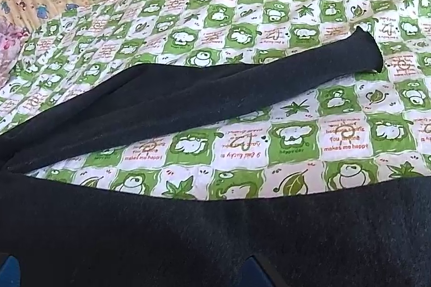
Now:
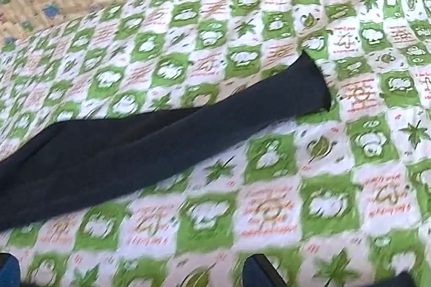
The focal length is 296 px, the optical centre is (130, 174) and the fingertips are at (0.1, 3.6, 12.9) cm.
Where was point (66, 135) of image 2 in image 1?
[146, 77]
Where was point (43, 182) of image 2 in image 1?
[127, 110]
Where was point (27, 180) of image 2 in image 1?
[104, 113]
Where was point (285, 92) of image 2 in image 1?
[347, 53]
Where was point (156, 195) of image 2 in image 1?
[242, 123]
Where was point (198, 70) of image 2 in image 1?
[266, 38]
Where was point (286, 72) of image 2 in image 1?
[346, 40]
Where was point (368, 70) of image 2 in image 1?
[407, 50]
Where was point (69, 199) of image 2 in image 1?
[157, 123]
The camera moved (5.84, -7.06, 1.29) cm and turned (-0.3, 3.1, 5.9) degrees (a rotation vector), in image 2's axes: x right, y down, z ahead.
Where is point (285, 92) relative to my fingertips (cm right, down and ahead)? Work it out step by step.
Match in image 1: (347, 53)
Lens distortion: too large to triangulate
Estimated depth ≈ 19.7 cm
Right of the camera ≈ 11.9 cm
Down from the camera ≈ -6.2 cm
Offset = (right, down, depth) - fingertips = (11.9, -6.2, 19.7) - (0.1, 3.6, 12.9) = (11.8, -9.8, 6.8) cm
Between the fingers? no
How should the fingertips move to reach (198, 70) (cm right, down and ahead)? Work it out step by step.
Match in image 1: (266, 38)
Lens distortion: too large to triangulate
Estimated depth ≈ 30.1 cm
Right of the camera ≈ 7.5 cm
Down from the camera ≈ -11.3 cm
Offset = (right, down, depth) - fingertips = (7.5, -11.3, 30.1) - (0.1, 3.6, 12.9) = (7.4, -14.9, 17.2) cm
Between the fingers? no
